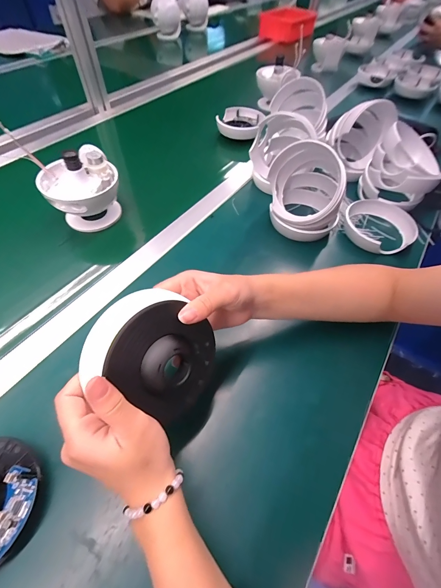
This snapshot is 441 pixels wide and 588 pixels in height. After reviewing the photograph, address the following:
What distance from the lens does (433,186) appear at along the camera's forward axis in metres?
0.456

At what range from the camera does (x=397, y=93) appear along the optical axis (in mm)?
867

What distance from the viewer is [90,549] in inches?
9.25

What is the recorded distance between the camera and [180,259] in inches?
17.71

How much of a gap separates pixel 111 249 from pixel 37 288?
240 millimetres

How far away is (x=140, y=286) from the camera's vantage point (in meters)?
0.421

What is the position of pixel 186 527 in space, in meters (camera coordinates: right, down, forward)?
(-0.024, 0.165, 0.192)

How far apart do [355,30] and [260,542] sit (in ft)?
5.343

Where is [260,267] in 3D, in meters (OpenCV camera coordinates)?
(0.068, -0.045, 0.457)

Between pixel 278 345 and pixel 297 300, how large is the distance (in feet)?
0.345

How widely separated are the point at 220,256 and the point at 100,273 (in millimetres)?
219

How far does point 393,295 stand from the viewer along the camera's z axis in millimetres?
315

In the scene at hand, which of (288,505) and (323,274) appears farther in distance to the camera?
(323,274)

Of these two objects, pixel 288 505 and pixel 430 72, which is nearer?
pixel 288 505

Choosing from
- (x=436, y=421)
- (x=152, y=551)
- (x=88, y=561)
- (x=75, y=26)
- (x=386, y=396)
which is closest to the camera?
(x=152, y=551)

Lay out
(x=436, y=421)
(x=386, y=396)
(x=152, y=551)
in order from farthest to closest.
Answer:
(x=386, y=396)
(x=436, y=421)
(x=152, y=551)

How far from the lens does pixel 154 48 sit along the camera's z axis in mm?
1609

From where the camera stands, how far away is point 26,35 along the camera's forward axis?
1.076 metres

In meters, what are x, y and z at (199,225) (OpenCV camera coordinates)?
(-0.038, -0.123, 0.484)

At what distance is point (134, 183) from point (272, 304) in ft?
2.584

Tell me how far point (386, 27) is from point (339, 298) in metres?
1.714

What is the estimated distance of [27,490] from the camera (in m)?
0.237

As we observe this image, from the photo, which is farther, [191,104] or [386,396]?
[191,104]
